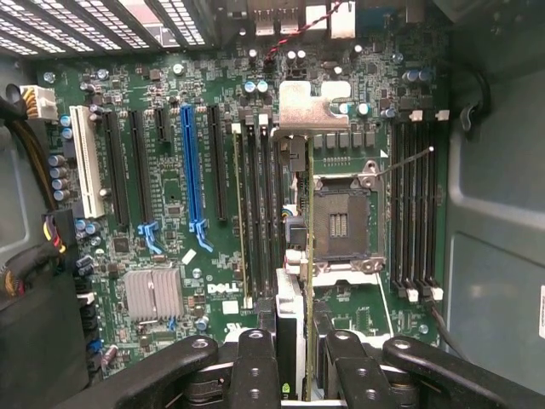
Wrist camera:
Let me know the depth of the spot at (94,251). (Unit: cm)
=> 28.1
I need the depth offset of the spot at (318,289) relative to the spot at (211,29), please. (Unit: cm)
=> 6.6
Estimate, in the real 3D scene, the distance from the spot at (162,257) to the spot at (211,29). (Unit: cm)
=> 17.9
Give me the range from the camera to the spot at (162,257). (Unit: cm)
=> 28.1
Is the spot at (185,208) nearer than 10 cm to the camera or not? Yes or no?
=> No
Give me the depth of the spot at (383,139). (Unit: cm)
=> 26.9
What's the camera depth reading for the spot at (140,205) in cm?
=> 26.9
